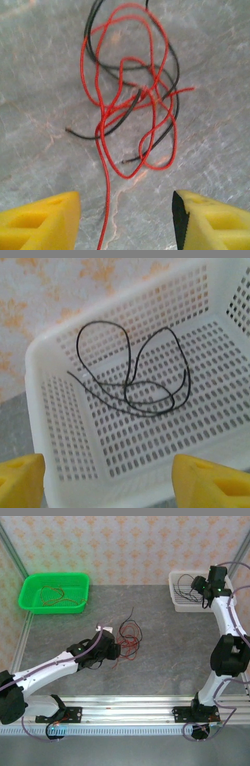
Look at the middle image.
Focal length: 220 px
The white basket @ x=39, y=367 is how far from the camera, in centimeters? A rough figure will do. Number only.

32

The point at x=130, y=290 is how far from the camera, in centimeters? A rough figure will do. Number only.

32

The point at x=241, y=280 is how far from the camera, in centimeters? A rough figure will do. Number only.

32

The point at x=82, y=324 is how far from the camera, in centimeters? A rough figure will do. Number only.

33

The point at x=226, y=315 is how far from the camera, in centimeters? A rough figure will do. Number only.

37

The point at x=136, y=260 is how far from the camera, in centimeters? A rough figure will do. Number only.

29

